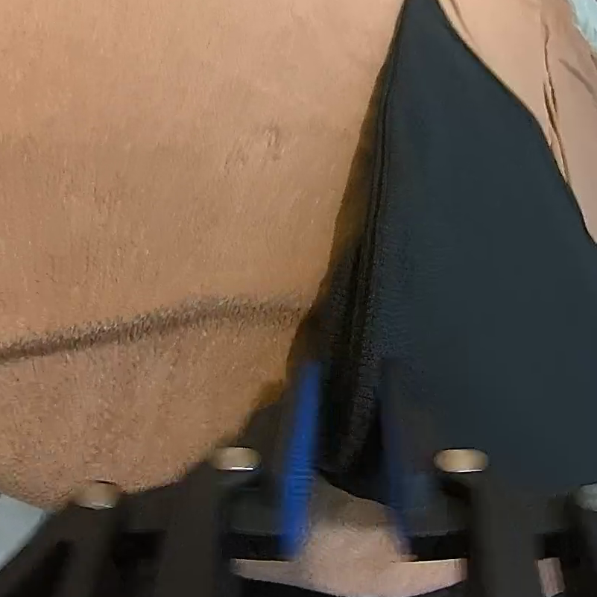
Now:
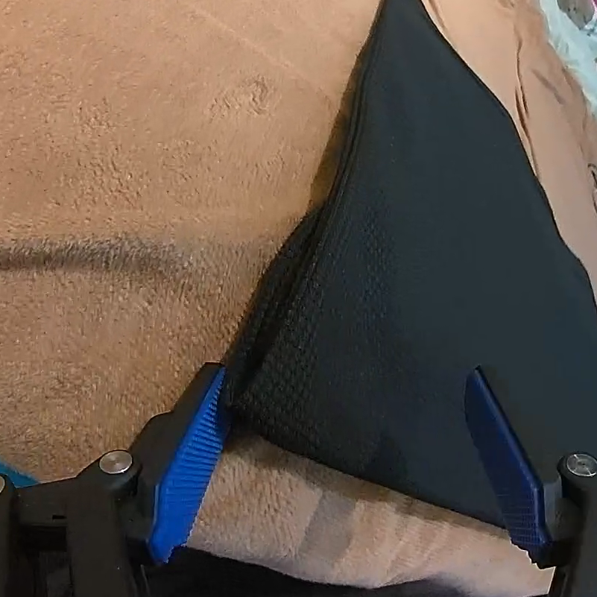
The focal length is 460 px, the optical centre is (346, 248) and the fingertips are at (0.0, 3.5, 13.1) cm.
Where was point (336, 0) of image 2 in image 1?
[352, 20]
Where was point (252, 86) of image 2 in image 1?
[266, 133]
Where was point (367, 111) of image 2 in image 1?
[392, 137]
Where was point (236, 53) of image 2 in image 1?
[249, 98]
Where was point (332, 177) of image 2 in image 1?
[361, 213]
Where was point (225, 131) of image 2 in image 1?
[240, 186]
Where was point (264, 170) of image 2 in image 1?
[282, 221]
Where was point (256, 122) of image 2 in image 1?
[271, 171]
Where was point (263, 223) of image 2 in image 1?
[283, 278]
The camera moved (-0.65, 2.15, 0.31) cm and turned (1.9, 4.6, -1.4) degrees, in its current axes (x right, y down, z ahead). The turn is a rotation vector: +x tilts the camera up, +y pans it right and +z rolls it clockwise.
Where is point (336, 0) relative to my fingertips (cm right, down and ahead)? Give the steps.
In image 1: (352, 20)
Lens distortion: too large to triangulate
Depth ≈ 22.5 cm
Right of the camera ≈ -0.5 cm
Down from the camera ≈ -13.5 cm
From the fingertips = (right, down, depth) - fingertips = (-0.5, -13.5, 22.5) - (0.0, 3.5, 13.1) = (-0.5, -17.0, 9.4) cm
Is that point where the fingertips would close? no
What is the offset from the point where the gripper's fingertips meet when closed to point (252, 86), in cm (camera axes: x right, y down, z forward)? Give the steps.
In image 1: (266, 133)
Lens distortion: too large to triangulate
Depth ≈ 15.5 cm
Right of the camera ≈ -3.4 cm
Down from the camera ≈ -5.8 cm
From the fingertips = (right, down, depth) - fingertips = (-3.4, -5.8, 15.5) - (0.0, 3.5, 13.1) = (-3.4, -9.3, 2.4) cm
Is that point where the fingertips would close? no
